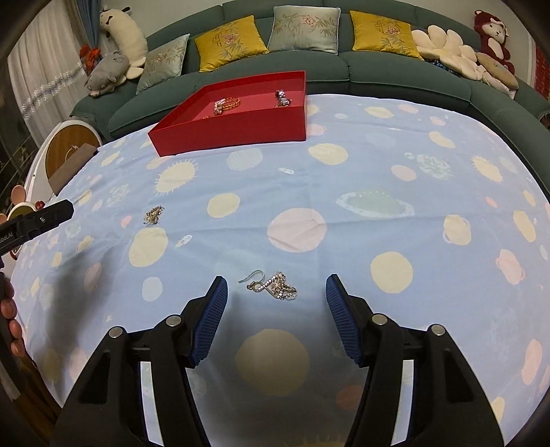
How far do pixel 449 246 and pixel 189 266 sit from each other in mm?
225

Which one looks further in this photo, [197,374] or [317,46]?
[317,46]

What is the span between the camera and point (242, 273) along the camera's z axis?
6.15 inches

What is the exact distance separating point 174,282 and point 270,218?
100 mm

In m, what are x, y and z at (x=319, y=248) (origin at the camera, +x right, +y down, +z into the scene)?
(0.034, 0.020, 0.160)

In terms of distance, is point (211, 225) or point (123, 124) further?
point (123, 124)

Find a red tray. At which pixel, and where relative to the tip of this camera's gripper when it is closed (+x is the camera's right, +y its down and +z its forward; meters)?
(234, 129), offset (-0.055, -0.159, 0.126)

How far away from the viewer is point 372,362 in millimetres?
59

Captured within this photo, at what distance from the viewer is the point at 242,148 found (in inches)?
10.55

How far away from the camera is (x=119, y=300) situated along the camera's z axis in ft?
0.50

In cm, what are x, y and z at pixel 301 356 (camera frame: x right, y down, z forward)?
(1.7, 8.3, 11.3)

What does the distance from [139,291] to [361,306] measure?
179mm

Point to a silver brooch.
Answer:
(154, 215)

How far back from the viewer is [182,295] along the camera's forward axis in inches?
5.93

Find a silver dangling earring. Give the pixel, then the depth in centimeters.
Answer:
[273, 284], 14.7 centimeters

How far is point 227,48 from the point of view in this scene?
0.90m

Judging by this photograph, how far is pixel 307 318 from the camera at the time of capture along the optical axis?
128 millimetres

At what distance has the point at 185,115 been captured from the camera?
35.8cm

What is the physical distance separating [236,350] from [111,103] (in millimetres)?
1600
